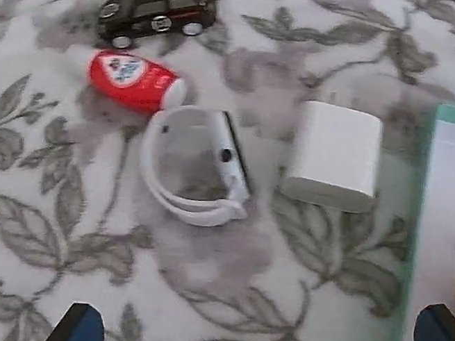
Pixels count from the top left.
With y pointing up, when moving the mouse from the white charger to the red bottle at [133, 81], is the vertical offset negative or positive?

Positive

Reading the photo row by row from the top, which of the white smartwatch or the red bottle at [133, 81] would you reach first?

The red bottle

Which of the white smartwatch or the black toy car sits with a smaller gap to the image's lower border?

The white smartwatch

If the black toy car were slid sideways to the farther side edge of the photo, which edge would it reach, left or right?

Right

